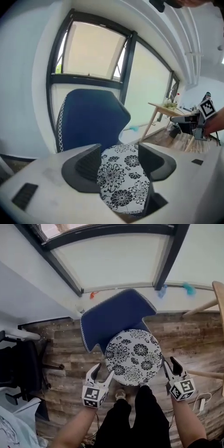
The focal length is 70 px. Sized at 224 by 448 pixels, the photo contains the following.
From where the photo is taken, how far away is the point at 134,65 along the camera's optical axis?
0.844 meters

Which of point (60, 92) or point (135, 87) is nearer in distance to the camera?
point (60, 92)

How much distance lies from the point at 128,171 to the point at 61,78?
92.6 cm

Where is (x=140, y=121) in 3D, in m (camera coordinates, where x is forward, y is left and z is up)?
(1.455, -0.670, -0.224)

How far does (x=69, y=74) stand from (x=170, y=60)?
6.055ft

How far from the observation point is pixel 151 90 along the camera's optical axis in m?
1.217

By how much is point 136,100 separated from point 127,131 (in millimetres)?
614

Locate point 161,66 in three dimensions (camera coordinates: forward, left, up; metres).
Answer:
(1.079, -1.109, 1.055)

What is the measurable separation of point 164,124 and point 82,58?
8.230ft

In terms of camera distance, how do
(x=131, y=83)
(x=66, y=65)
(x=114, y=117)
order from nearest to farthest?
(x=114, y=117) → (x=66, y=65) → (x=131, y=83)

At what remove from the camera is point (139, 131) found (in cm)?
129.5

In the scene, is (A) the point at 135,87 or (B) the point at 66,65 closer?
(B) the point at 66,65

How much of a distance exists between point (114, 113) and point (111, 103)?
0.064 metres

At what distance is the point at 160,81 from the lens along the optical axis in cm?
124.2

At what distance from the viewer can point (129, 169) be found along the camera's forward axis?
27.9cm

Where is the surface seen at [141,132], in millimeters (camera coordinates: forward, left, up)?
(1263, -600, -428)

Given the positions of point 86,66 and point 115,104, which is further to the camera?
point 86,66

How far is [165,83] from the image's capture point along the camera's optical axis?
1.379 meters

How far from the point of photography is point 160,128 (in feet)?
5.006

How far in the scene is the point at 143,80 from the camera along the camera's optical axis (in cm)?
102.2

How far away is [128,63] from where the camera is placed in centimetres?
73.7

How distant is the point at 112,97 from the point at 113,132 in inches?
8.43

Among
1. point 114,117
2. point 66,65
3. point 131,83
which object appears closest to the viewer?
point 114,117
